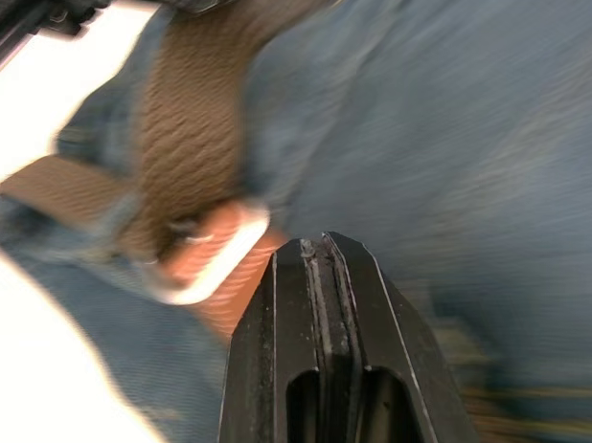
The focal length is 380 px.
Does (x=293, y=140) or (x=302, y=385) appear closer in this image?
(x=302, y=385)

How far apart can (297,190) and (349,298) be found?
0.208 feet

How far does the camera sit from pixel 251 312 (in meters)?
0.069

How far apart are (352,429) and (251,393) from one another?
2.0 centimetres

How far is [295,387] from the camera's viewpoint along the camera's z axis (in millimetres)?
56

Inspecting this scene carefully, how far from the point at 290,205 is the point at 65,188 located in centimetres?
7.3

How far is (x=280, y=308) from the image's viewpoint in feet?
0.216

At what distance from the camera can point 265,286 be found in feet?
0.235

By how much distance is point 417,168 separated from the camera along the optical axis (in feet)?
0.384

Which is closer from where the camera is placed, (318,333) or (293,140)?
(318,333)

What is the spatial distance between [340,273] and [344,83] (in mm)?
90

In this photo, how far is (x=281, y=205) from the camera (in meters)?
0.126

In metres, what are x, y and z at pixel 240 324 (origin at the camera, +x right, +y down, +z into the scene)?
(-0.010, 0.019, 0.069)

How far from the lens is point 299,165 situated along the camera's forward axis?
12.9 cm

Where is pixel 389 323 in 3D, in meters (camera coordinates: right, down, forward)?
(0.016, 0.017, 0.064)

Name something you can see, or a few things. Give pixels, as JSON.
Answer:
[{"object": "buckle", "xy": [213, 261]}]

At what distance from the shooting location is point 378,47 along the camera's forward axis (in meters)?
0.143
